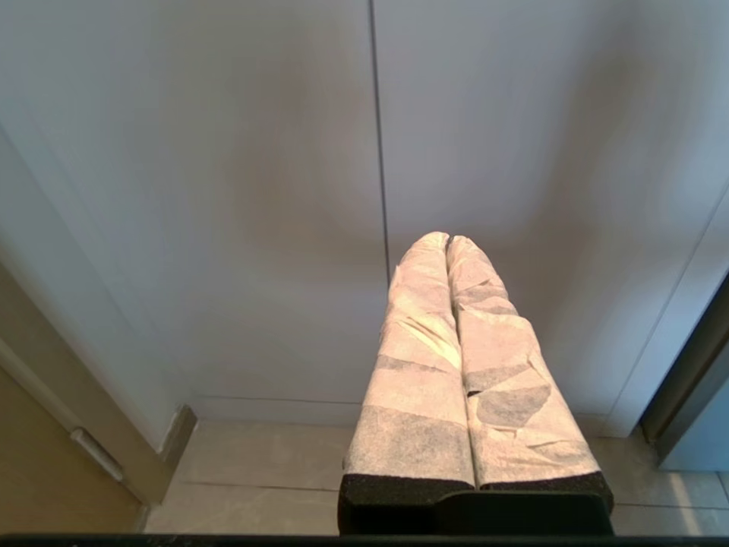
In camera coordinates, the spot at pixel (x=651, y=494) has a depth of 39.1 in.
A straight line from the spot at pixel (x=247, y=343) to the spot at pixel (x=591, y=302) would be 25.6 in long.
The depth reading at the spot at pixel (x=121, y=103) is 24.9 in.
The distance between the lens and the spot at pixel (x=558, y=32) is 20.3 in.
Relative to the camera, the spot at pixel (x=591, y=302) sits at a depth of 31.5 in.
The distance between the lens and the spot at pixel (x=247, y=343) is 39.1 in.
